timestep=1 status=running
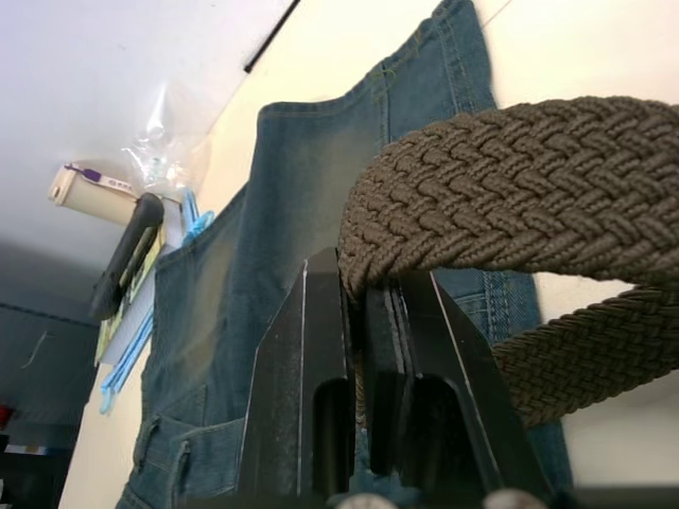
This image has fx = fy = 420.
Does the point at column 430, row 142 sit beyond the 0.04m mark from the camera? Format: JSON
{"answer": true}
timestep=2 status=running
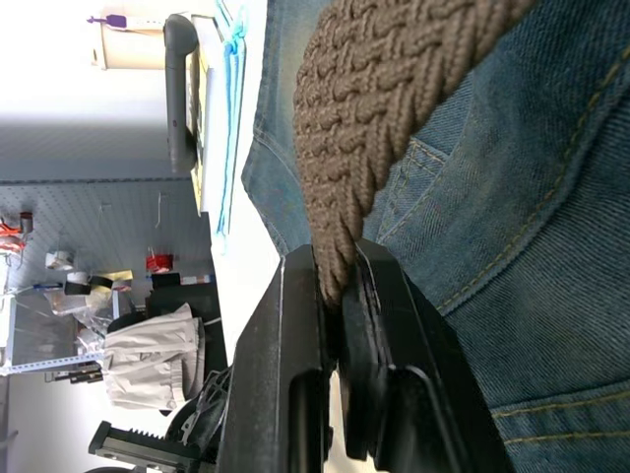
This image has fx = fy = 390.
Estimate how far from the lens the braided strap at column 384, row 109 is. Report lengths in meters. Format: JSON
{"answer_m": 0.061}
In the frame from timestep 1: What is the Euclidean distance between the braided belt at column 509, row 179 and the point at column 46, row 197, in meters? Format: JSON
{"answer_m": 0.997}
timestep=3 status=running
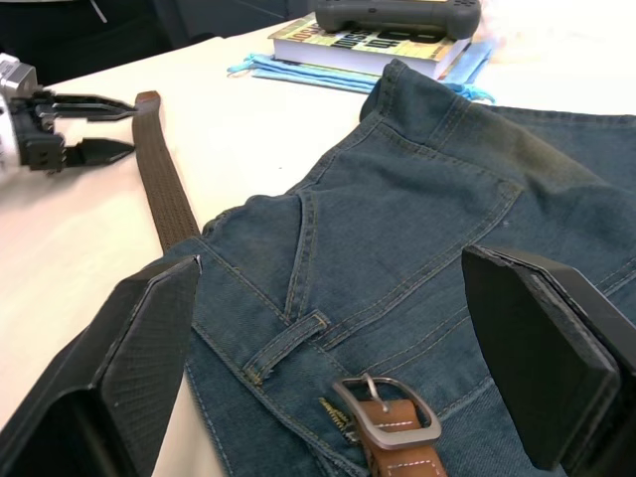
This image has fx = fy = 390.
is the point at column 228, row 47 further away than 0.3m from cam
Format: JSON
{"answer": true}
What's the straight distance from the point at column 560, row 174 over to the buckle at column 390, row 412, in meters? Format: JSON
{"answer_m": 0.228}
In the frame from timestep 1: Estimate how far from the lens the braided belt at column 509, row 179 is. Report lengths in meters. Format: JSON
{"answer_m": 0.061}
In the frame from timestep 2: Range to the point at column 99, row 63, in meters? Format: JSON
{"answer_m": 0.652}
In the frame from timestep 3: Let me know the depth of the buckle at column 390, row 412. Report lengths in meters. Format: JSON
{"answer_m": 0.168}
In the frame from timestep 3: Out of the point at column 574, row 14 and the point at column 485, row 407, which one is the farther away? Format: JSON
{"answer": "point at column 574, row 14"}
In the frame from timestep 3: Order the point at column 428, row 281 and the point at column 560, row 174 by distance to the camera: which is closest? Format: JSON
{"answer": "point at column 428, row 281"}
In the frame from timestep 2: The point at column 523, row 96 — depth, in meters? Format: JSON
{"answer_m": 0.104}
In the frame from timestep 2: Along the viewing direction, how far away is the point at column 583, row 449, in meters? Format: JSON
{"answer_m": 0.099}
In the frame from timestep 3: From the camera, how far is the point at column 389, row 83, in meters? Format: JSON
{"answer_m": 0.344}
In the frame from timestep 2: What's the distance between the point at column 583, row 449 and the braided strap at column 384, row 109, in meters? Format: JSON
{"answer_m": 0.106}
